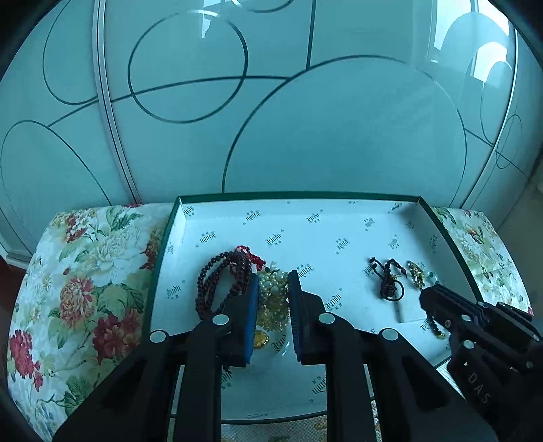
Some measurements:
Question: What is the true 3D distance from the surface at x=293, y=200 to the surface at x=323, y=106 in cm?
Answer: 12.4

Question: Tell which is farther away: the surface at x=160, y=305 or the surface at x=293, y=200.
Answer: surface at x=293, y=200

Question: Depth comparison between the surface at x=110, y=190 and the surface at x=323, y=106: which is farther?
Answer: surface at x=110, y=190

Question: Now find how far the surface at x=200, y=318 is from the surface at x=110, y=190. In cm, please.
Answer: 28.3

Question: So is the surface at x=200, y=318 further from the camera than 30 centimetres, would you say?
Answer: nope

Question: The surface at x=378, y=128 is how far from the camera in cm?
Answer: 23.9

Question: Depth of the surface at x=341, y=329 from the viewer in cm?
Answer: 7.0

Question: Find the real distance, not the image one, between the surface at x=160, y=305 and the surface at x=378, y=128. In cm, please.
Answer: 32.6

